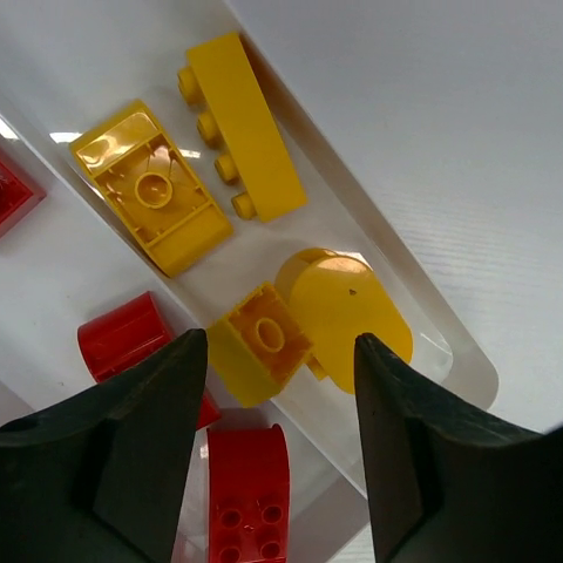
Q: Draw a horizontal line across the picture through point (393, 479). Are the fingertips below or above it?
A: In the picture, the fingertips are above point (393, 479).
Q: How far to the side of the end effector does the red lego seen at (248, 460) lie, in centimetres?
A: Probably 1.2 cm to the left.
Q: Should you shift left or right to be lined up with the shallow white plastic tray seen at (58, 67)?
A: Left, that's it.
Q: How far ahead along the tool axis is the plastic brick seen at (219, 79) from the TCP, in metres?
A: The plastic brick seen at (219, 79) is 0.071 m ahead.
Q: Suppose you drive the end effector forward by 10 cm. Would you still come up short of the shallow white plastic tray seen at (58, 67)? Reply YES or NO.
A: NO
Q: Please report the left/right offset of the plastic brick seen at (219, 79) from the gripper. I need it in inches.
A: 0.8 in to the left.
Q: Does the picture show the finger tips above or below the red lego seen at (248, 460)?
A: In the picture, the finger tips are above the red lego seen at (248, 460).
